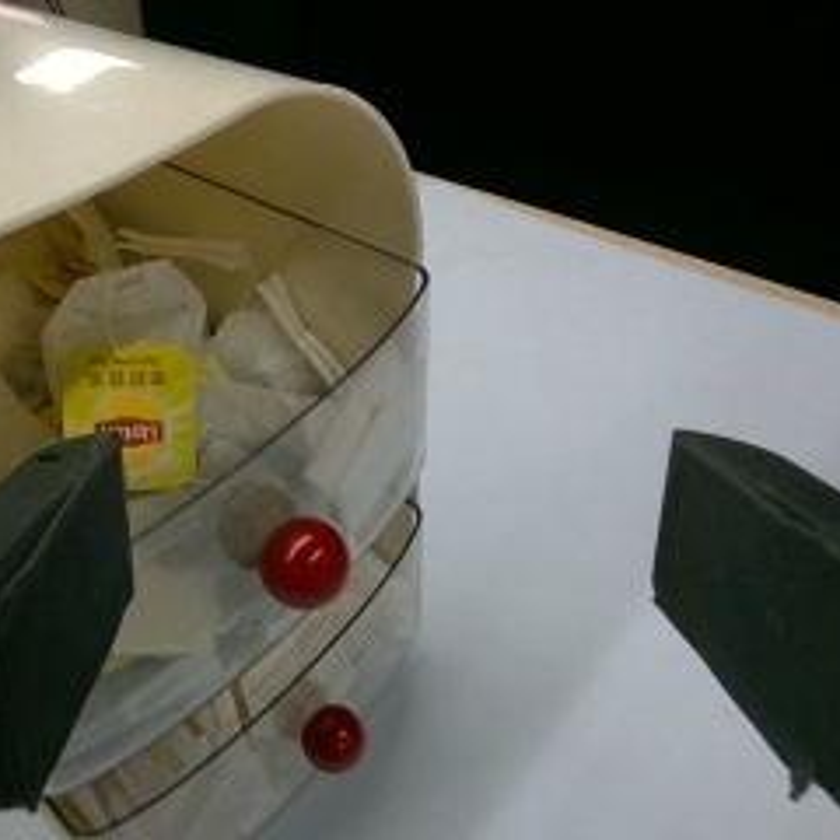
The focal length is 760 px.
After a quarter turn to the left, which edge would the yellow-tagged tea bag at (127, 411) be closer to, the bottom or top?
bottom
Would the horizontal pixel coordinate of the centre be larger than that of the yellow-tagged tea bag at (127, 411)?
yes
